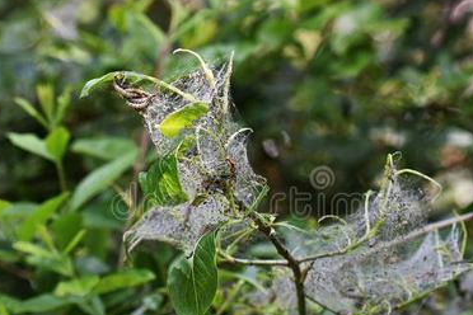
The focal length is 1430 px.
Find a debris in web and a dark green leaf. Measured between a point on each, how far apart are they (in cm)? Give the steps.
Debris in web: pixel (198, 164), depth ≈ 66.0 cm
Dark green leaf: pixel (195, 281), depth ≈ 70.3 cm
Offset across the image ≈ 5.7 cm
Depth offset = 70.3 - 66.0 = 4.3 cm
Straight-line distance = √(offset across the image² + depth offset²) = √(5.7² + 4.3²) = 7.1 cm
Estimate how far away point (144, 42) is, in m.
1.021
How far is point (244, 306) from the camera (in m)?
0.833
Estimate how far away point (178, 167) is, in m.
0.676
